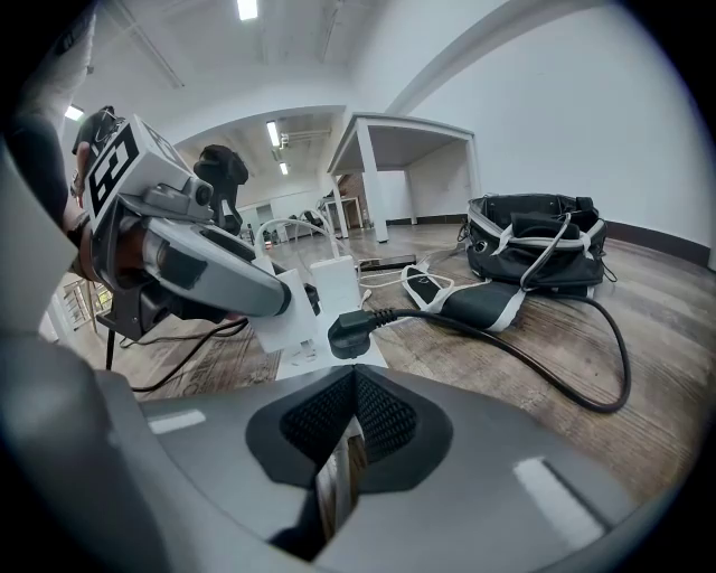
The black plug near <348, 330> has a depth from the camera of 13.4 centimetres.
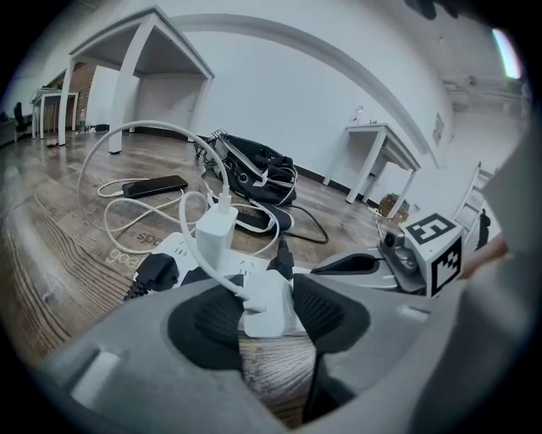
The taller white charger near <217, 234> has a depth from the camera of 10.4 centimetres.
